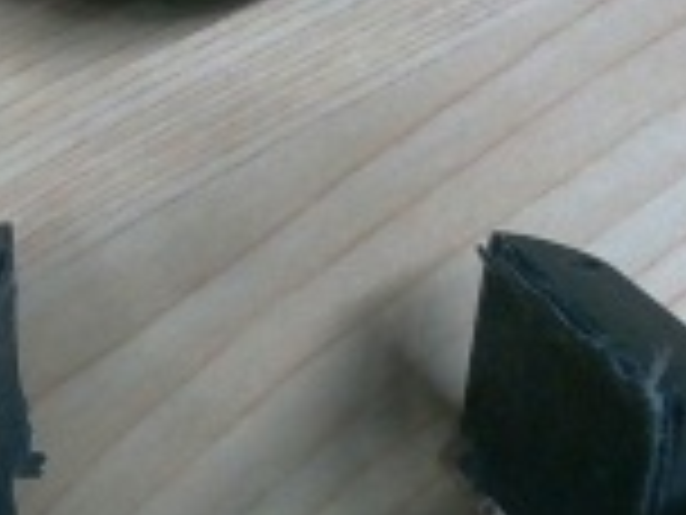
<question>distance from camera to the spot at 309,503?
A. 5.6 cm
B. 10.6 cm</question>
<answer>B</answer>
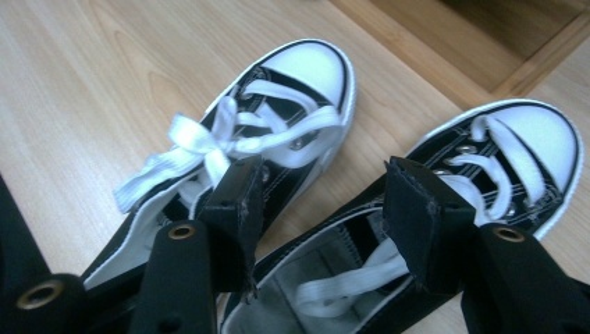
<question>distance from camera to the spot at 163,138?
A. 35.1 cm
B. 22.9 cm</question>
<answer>B</answer>
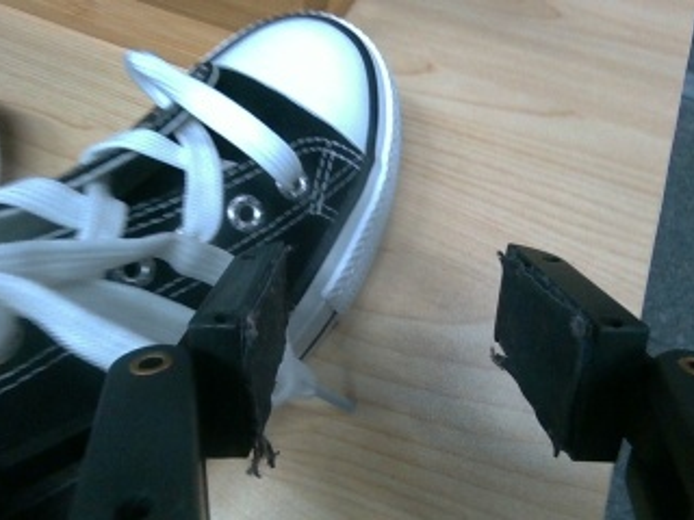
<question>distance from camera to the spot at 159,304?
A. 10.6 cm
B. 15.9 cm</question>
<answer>A</answer>
